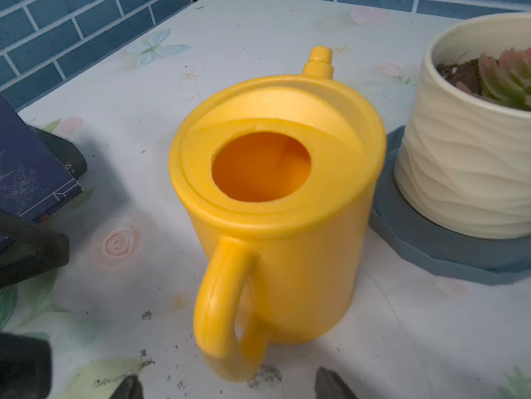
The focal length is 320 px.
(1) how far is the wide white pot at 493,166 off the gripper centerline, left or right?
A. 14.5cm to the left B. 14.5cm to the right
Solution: B
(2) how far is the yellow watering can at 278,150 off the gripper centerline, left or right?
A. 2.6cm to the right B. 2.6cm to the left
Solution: A
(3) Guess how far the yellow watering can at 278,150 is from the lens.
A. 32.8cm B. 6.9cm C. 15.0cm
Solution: C
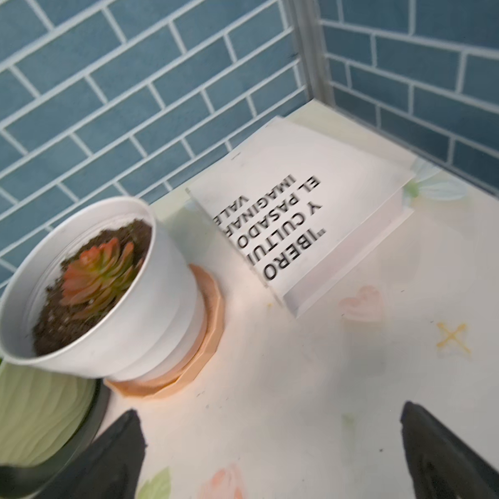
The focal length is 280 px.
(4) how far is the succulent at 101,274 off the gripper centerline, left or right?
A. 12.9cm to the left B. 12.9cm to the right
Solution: A
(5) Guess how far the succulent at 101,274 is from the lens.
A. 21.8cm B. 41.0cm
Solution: A
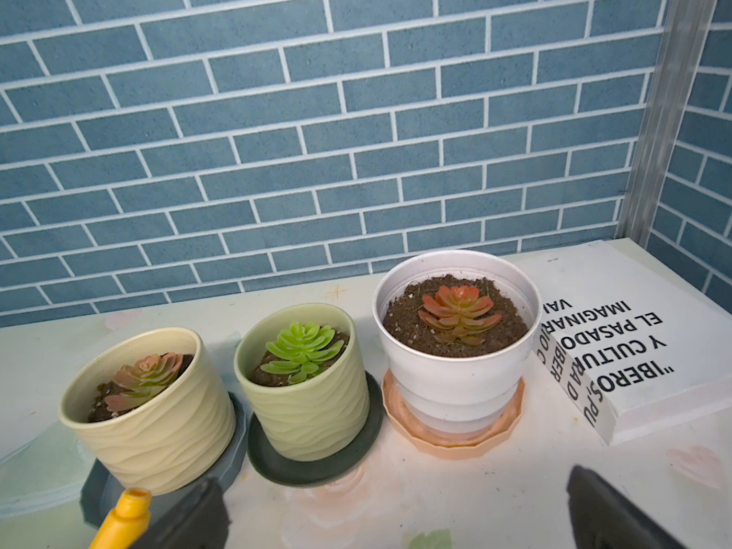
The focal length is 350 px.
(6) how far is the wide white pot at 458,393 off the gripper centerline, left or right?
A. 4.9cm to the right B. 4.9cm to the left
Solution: A
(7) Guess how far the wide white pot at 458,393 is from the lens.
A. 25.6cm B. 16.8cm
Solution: A
